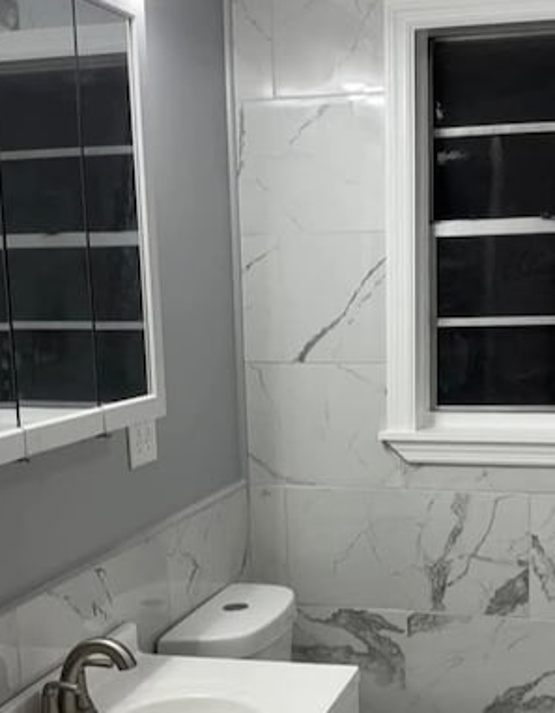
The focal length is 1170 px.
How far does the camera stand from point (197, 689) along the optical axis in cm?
201

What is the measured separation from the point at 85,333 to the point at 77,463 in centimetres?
24

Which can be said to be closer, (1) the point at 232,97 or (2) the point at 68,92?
(2) the point at 68,92

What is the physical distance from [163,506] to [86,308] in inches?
22.7

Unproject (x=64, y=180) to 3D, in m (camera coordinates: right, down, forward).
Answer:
(-0.36, -0.29, 2.04)

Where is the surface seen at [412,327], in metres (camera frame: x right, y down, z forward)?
(0.32, -0.07, 2.80)

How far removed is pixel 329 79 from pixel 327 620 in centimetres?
132

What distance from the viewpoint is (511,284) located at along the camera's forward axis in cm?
286

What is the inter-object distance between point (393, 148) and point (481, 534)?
0.94m

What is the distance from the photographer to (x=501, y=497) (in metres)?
2.77

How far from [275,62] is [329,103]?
0.17 m

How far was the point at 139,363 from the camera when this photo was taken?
229 cm

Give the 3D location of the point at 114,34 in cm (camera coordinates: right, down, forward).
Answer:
(-29, -58, 222)

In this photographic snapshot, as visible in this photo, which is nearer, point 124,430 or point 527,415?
point 124,430

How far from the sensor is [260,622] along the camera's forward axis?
8.26 feet

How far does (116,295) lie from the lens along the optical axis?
2.21m

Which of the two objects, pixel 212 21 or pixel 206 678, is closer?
pixel 206 678

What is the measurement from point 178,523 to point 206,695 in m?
0.59

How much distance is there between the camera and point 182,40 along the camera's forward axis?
263cm

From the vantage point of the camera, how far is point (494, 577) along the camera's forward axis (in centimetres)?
278

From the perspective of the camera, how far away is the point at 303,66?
2842 millimetres
